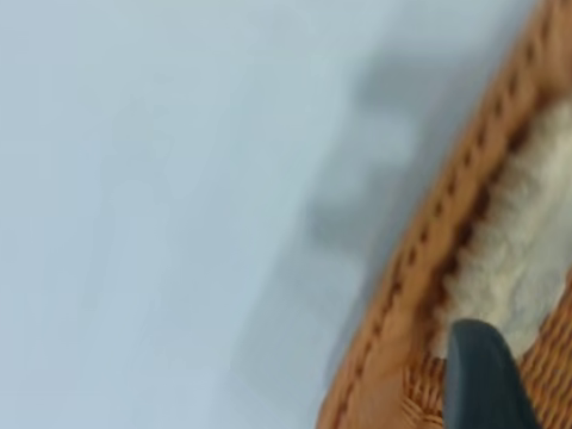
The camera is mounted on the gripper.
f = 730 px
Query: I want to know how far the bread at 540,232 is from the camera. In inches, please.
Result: Roughly 13.7in
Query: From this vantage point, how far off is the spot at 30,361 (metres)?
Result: Roughly 0.487m
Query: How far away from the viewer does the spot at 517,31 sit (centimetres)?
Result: Roughly 40.2cm
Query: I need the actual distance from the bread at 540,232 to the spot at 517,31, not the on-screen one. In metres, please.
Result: Roughly 0.123m
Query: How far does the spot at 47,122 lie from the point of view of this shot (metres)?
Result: Roughly 0.462m
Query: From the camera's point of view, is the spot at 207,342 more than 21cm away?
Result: Yes
